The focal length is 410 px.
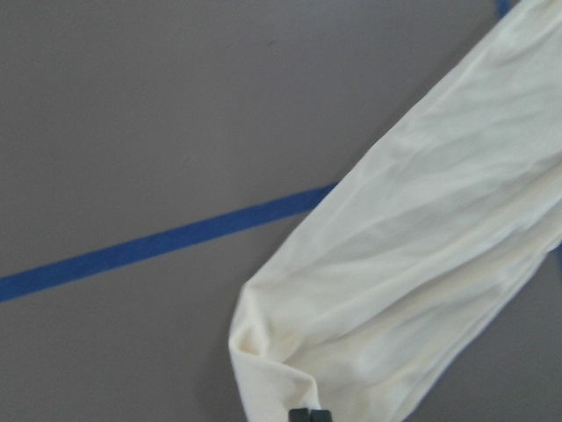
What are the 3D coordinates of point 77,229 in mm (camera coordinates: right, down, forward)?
(-91, 7, 183)

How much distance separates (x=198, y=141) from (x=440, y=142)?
128 millimetres

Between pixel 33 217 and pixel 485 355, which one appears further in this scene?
pixel 485 355

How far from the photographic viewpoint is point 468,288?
218 mm

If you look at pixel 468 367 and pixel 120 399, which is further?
pixel 468 367

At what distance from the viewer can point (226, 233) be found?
7.76 inches

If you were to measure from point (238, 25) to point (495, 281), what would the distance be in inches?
7.59

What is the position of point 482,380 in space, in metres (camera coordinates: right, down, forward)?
(0.110, 0.091, 0.223)

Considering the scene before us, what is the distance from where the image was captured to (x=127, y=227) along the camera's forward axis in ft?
0.61

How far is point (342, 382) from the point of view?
0.20m

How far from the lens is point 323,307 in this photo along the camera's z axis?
0.20 m

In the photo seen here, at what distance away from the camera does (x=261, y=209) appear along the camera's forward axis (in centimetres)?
20.2

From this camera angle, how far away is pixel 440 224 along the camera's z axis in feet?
0.71

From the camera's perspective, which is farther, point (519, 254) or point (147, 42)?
point (519, 254)

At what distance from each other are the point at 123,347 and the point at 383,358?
0.406 feet

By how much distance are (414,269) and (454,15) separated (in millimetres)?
148

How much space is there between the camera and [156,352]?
0.19 meters

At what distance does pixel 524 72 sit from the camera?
24.0cm

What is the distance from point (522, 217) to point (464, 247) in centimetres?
4.3

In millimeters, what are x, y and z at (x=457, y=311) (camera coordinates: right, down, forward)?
(93, 52, 216)

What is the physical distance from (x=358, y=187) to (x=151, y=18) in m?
0.13
